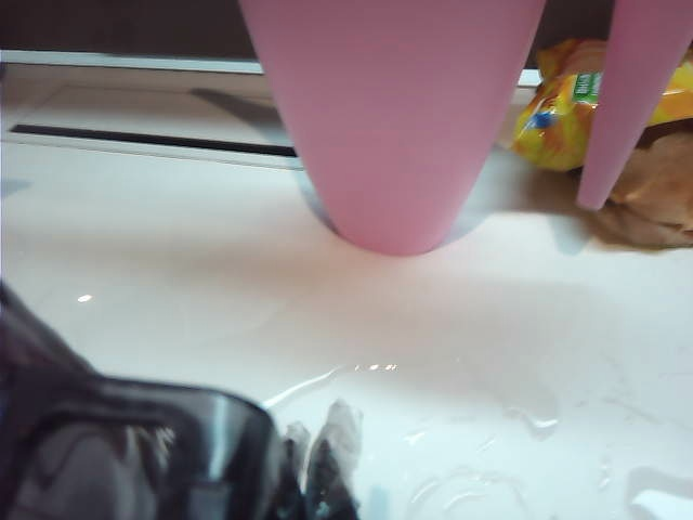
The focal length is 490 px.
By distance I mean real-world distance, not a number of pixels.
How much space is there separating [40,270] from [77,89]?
288mm

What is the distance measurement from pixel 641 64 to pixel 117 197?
0.36 m

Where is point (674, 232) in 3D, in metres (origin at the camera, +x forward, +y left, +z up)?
(0.311, -0.202, 0.016)

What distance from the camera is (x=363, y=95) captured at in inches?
8.86

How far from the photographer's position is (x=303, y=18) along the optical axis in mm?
207

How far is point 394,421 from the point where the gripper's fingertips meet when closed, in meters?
0.15

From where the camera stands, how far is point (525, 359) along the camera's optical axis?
258mm

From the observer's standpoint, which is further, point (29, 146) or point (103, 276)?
point (29, 146)

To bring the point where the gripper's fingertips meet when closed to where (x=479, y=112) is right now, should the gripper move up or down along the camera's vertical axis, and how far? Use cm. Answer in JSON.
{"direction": "up", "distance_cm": 10.6}

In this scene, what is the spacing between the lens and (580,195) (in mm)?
262

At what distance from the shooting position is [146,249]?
0.34 m

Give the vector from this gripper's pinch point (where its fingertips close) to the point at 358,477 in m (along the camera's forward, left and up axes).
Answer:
(0.126, -0.012, -0.061)

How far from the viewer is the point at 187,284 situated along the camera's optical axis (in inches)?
12.48

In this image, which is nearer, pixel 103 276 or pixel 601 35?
pixel 103 276

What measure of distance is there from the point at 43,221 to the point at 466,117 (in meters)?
0.33

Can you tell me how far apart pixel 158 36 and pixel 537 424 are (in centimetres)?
50.9

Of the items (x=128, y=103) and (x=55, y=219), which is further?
(x=128, y=103)

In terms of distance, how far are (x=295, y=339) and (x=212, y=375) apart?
48 mm

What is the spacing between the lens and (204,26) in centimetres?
49.7

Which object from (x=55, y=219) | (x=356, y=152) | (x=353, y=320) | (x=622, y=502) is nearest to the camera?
(x=622, y=502)

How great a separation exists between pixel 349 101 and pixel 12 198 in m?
0.33

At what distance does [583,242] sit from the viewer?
12.42 inches

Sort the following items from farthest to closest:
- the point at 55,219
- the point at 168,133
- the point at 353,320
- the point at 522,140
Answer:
the point at 168,133, the point at 55,219, the point at 522,140, the point at 353,320

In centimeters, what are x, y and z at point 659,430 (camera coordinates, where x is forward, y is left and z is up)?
(22.6, -14.1, -7.9)

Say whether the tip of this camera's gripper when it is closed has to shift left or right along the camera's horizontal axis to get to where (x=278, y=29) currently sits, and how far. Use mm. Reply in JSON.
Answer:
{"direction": "left", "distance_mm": 24}

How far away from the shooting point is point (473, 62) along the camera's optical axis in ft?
0.68

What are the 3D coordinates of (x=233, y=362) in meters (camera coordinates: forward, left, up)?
(0.272, 0.066, -0.057)
